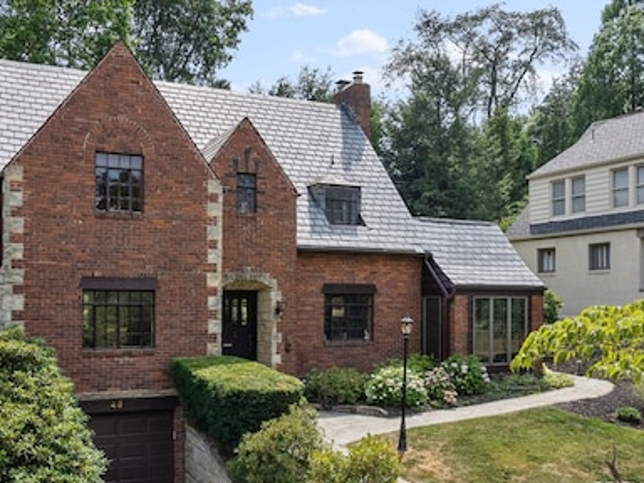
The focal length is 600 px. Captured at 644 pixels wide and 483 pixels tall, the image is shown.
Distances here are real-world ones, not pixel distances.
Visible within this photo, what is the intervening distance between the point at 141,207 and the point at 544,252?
1942cm

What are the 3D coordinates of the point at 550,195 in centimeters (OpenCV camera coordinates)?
(944, -186, 2657)

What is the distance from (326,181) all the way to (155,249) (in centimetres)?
584

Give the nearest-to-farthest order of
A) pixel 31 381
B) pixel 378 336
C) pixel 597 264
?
1. pixel 31 381
2. pixel 378 336
3. pixel 597 264

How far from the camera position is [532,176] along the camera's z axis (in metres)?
26.8

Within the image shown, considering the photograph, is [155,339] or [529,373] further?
[529,373]

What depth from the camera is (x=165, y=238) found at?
497 inches

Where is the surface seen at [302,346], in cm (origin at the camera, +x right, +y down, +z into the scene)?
(-52, 270, 1537)

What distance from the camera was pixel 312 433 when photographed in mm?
9568

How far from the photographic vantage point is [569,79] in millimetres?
43939

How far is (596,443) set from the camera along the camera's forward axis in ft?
38.5

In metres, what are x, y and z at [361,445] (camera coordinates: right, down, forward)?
(0.57, 3.03, 8.85)

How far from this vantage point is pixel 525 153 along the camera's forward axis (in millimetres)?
42607

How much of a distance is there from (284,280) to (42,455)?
8.05m

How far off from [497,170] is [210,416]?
99.4 feet

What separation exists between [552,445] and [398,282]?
6430mm

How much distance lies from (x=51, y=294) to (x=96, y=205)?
2.03 metres

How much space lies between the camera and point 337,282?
52.3 feet

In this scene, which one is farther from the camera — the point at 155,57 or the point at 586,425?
the point at 155,57

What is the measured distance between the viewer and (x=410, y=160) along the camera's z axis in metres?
34.2

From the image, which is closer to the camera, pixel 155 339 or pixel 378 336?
pixel 155 339

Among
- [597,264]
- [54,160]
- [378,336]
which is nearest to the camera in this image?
[54,160]

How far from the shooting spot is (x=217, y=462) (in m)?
10.5
